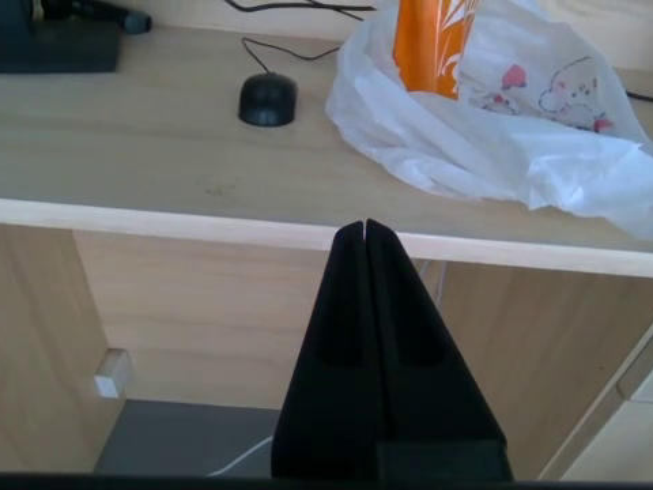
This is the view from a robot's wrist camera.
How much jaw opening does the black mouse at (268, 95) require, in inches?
Approx. 1.9 inches
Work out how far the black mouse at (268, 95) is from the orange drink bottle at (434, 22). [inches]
Approx. 5.7 inches
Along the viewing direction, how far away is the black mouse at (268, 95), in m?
Approx. 0.375 meters
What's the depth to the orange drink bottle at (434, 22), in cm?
Approx. 32.6 centimeters
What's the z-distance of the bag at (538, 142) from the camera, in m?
Approx. 0.238 meters
